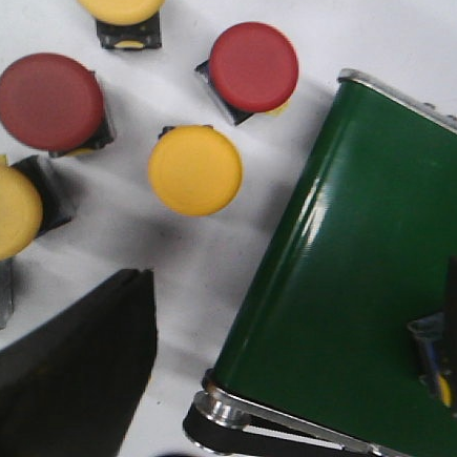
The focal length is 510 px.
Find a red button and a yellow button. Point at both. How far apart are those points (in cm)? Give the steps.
Red button: pixel (48, 99), depth: about 19.8 cm
Yellow button: pixel (195, 172), depth: about 21.2 cm
Offset in the image plane: about 6.0 cm
Depth offset = 21.2 - 19.8 = 1.4 cm
Distance = sqrt(offset in the image plane^2 + depth offset^2) = sqrt(6.0^2 + 1.4^2) = 6.2 cm
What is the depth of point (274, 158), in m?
0.296
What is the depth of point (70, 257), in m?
0.273
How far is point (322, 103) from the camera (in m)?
0.301
